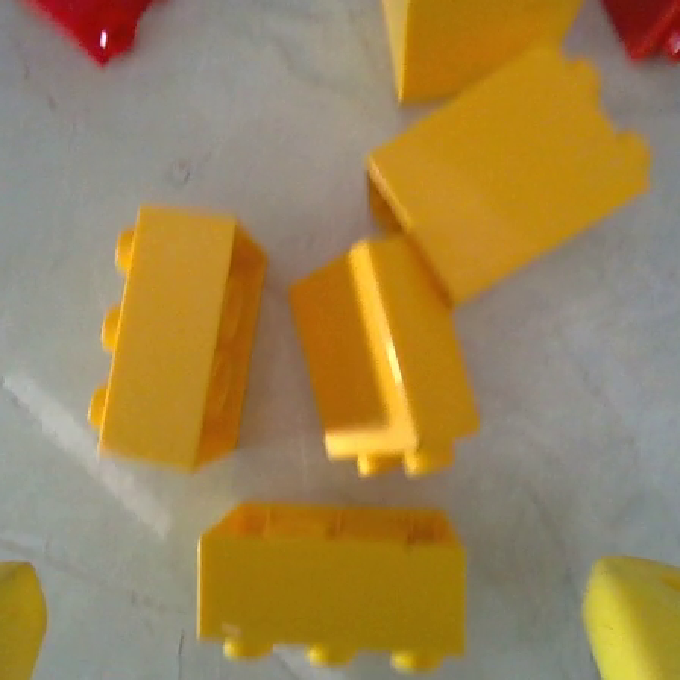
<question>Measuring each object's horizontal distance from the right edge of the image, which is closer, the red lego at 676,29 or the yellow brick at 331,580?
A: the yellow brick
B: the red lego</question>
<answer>B</answer>
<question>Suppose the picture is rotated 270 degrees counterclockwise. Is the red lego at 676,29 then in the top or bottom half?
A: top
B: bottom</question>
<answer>B</answer>
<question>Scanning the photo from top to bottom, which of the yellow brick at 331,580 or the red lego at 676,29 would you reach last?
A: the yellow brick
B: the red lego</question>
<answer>A</answer>
